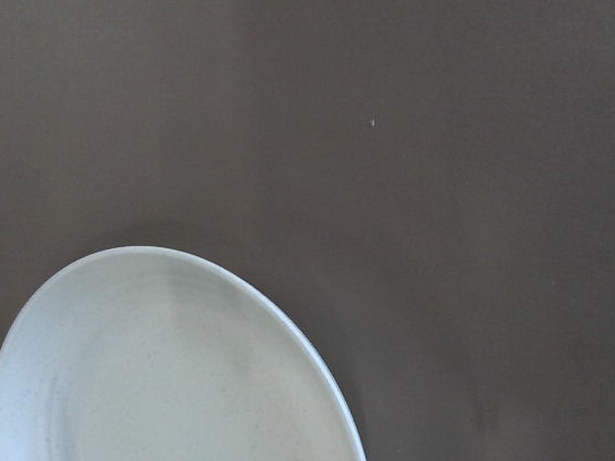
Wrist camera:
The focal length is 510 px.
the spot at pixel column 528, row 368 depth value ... 0.179m.
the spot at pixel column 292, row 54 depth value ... 0.211m.
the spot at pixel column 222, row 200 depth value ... 0.227m.
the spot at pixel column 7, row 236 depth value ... 0.283m.
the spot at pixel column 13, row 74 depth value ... 0.276m.
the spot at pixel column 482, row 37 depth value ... 0.181m.
